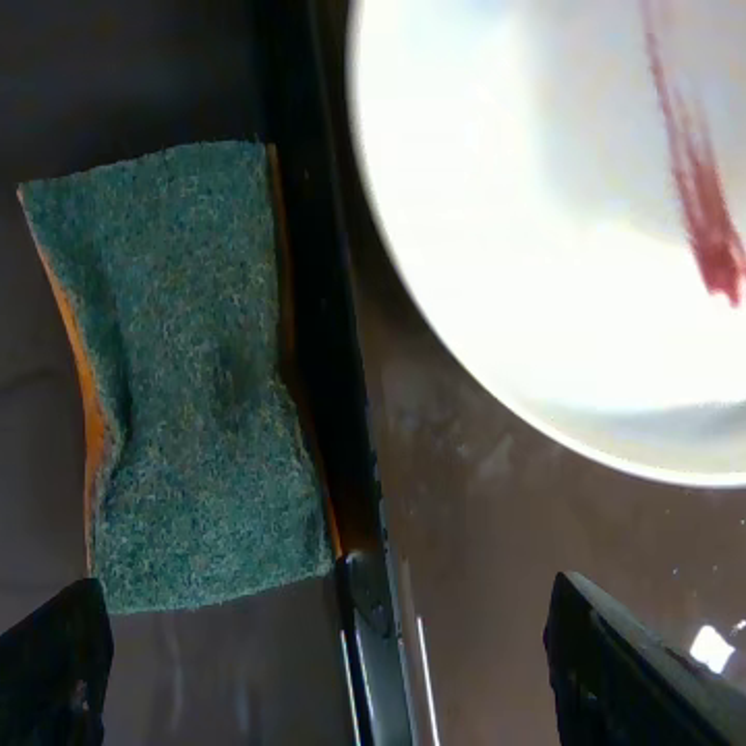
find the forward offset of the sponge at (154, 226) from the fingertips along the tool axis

That'd be 6.5 centimeters.

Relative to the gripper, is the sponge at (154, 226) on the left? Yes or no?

Yes

